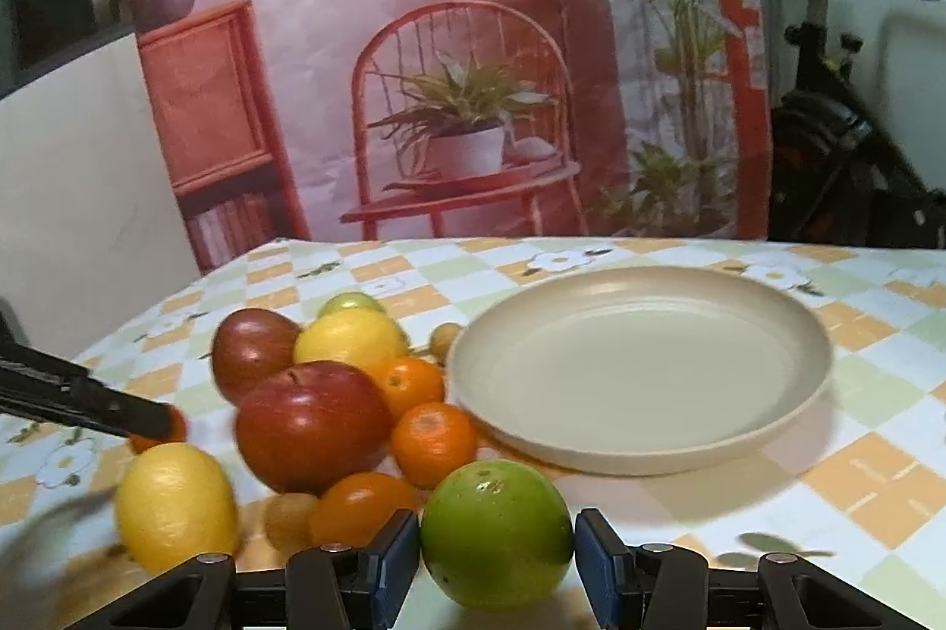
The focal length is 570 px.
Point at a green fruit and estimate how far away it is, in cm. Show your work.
Location: (495, 521)
Edge pixels: (497, 459), (497, 609)
Size in pixels = 609 - 459 = 150 px
Real size ≈ 3.8 cm
Depth = focal length × real size / size in pixels = 570 × 3.8 / 150 = 14.4 cm
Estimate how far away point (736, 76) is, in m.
1.033
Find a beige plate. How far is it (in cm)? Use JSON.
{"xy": [622, 371], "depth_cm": 29.7}
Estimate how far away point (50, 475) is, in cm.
30.2
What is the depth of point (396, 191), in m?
0.961
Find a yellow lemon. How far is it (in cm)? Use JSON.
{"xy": [175, 508], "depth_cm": 19.1}
